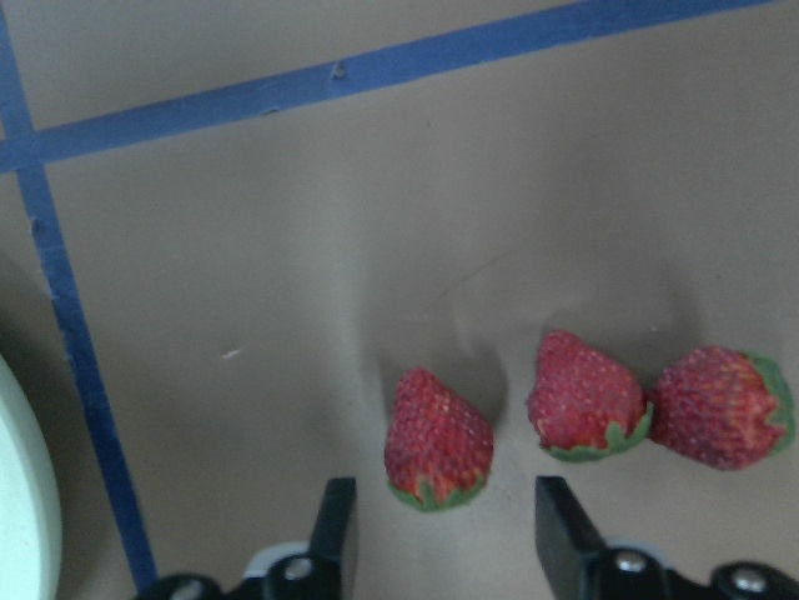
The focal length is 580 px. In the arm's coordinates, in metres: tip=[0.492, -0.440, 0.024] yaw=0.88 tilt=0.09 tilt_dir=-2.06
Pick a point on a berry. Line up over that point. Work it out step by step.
Berry: at (589, 413)
Spot straight below the gripper: (447, 477)
Gap right in the image ≈ 0.037 m
Gap up in the image ≈ 0.031 m
Image right, in the arm's axes = (cos(yaw), sin(yaw)) = (cos(0.88), sin(0.88)) = (0.637, 0.771)
Image up, in the arm's axes = (-sin(yaw), cos(yaw)) = (-0.771, 0.637)
Move = gap right × image right + gap up × image up = 0.037 × (0.637, 0.771) + 0.031 × (-0.771, 0.637) = (0.000, 0.048) m
Target = tip + move = (0.492, -0.440) + (0.000, 0.048) = (0.492, -0.392) m
Length of the move = √(0.000² + 0.048²) = 0.048 m
Lined up already (within 0.02 m)? 0.048 ≥ 0.02, so no
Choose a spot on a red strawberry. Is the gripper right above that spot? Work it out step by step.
Red strawberry: at (440, 443)
Spot straight below the gripper: (447, 477)
Gap right in the image ≈ -0.001 m
Gap up in the image ≈ 0.024 m
Image right, in the arm's axes = (cos(yaw), sin(yaw)) = (cos(0.88), sin(0.88)) = (0.637, 0.771)
Image up, in the arm's axes = (-sin(yaw), cos(yaw)) = (-0.771, 0.637)
Move = gap right × image right + gap up × image up = -0.001 × (0.637, 0.771) + 0.024 × (-0.771, 0.637) = (-0.019, 0.015) m
Target = tip + move = (0.492, -0.440) + (-0.019, 0.015) = (0.473, -0.425) m
Length of the move = √((-0.019)² + 0.015²) = 0.024 m
Lined up (within 0.02 m)? 0.024 ≥ 0.02, so no
